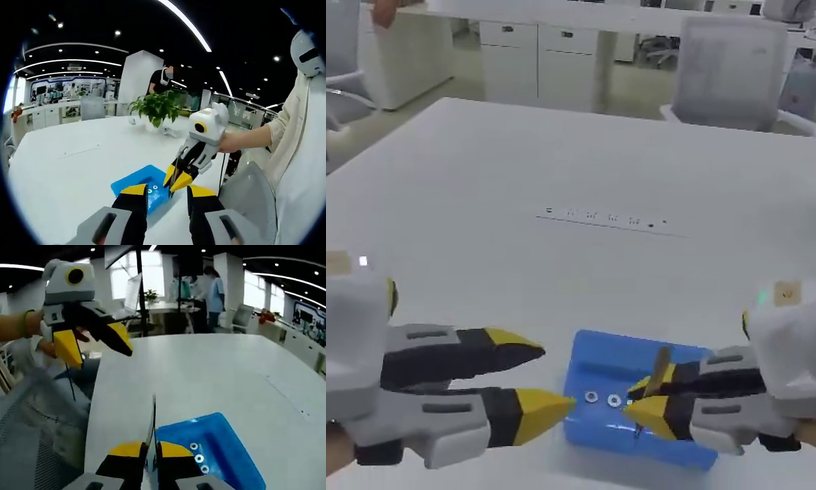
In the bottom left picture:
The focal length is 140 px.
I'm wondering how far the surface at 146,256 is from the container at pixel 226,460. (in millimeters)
4461

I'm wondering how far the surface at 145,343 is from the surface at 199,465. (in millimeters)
562

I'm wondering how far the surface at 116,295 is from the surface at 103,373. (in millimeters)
3868

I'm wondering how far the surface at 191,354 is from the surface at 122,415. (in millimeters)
370

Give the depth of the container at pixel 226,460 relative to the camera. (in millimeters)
183

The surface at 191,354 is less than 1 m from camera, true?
Yes.

